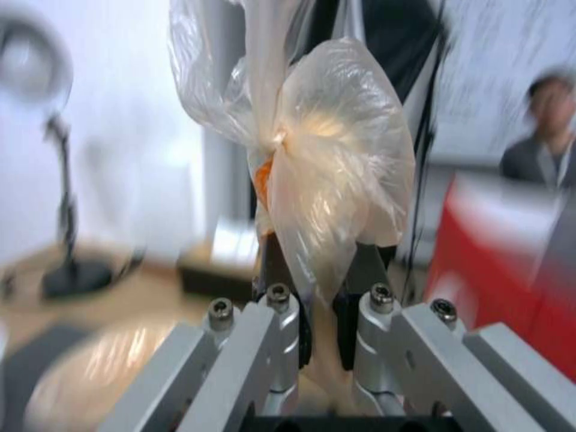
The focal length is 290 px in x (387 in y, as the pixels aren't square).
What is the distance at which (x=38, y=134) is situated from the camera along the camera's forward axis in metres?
0.86

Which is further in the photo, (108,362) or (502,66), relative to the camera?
(502,66)

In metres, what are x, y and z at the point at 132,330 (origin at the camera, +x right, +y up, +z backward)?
(-0.255, -0.141, -0.478)

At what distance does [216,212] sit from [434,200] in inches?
78.11

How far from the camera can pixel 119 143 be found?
2.535ft

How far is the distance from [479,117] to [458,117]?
0.13m

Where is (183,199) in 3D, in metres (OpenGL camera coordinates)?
(-0.264, 0.033, -0.739)

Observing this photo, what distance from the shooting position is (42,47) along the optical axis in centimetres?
48.0

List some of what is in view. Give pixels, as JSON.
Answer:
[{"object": "knotted clear bag", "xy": [324, 180]}]

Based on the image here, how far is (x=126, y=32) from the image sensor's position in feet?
2.29

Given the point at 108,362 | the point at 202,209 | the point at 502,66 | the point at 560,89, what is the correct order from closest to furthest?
the point at 108,362 < the point at 202,209 < the point at 560,89 < the point at 502,66

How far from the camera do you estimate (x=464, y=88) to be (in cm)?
198.3

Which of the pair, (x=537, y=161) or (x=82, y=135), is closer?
(x=82, y=135)

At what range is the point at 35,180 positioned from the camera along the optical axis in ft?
2.99

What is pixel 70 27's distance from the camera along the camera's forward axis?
0.74 metres

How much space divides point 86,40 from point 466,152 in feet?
7.38

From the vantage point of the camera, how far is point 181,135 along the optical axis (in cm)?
70.8

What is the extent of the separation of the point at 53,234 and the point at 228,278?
0.70m
